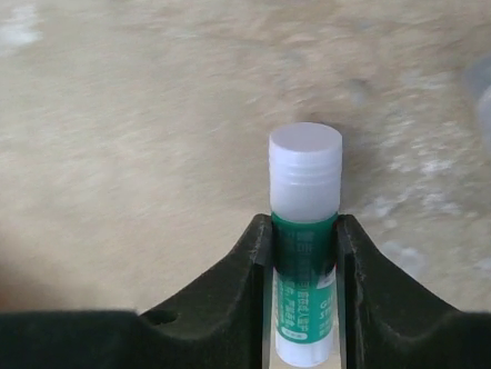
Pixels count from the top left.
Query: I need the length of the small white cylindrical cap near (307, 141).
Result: 0.028 metres
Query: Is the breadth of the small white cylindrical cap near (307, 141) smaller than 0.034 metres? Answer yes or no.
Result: yes
